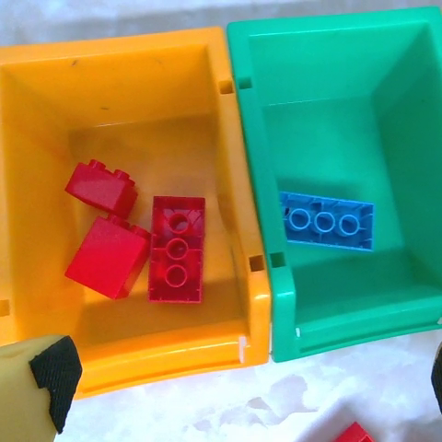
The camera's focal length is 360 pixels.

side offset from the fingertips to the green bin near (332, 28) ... right by 4.1 cm
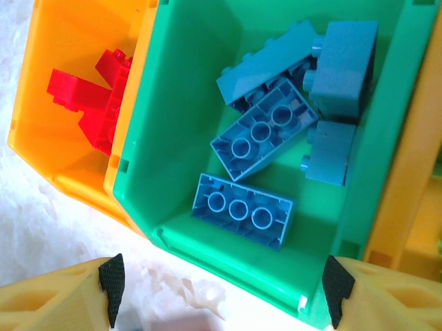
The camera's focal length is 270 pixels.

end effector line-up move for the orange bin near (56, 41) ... left by 12.4 cm / up by 7.0 cm
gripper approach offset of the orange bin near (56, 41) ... 15.6 cm
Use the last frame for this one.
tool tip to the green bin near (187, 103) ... 10.7 cm
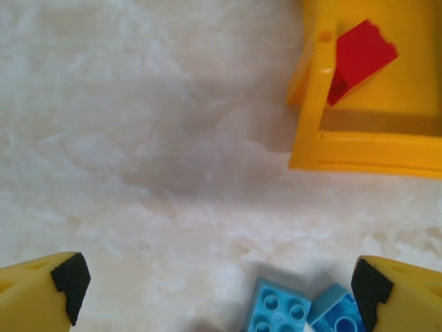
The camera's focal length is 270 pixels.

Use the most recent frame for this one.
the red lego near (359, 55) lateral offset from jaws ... right by 8.8 cm
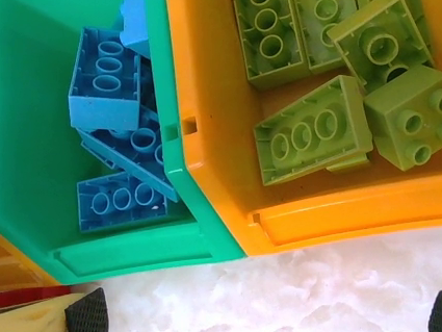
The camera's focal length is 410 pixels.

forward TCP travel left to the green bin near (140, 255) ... 10.5 cm
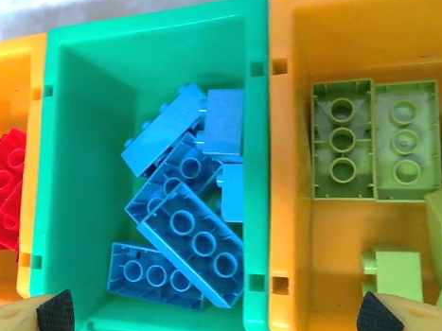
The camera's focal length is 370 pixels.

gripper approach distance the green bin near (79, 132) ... 13.2 cm
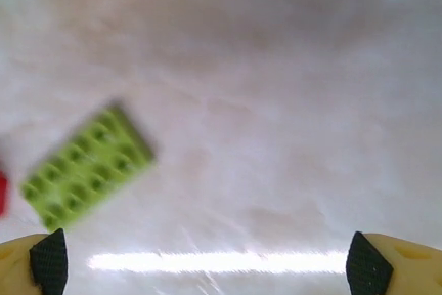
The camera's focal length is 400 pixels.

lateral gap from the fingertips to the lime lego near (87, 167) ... left by 5.2 cm
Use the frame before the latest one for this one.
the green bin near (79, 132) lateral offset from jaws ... left by 7.5 cm
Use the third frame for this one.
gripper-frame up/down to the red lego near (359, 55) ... up by 6.1 cm
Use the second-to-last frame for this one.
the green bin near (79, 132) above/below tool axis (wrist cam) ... up by 0.1 cm
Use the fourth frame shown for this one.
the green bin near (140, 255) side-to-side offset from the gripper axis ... left by 6.6 cm
